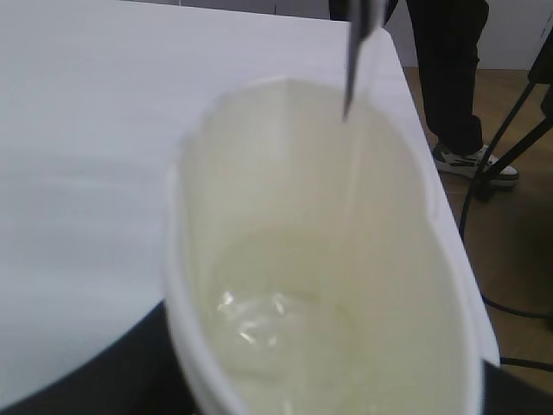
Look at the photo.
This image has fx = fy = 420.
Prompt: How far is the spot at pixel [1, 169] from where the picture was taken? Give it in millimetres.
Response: 262

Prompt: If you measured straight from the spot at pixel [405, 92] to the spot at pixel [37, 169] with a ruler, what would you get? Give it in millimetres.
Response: 285

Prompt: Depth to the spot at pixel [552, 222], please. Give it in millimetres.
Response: 1164

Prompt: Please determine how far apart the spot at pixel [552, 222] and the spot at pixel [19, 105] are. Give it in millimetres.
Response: 1273

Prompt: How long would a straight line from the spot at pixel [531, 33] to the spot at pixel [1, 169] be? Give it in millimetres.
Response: 1898

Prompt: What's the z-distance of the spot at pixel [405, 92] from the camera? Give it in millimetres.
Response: 364

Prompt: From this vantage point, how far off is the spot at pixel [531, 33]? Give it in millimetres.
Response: 1648

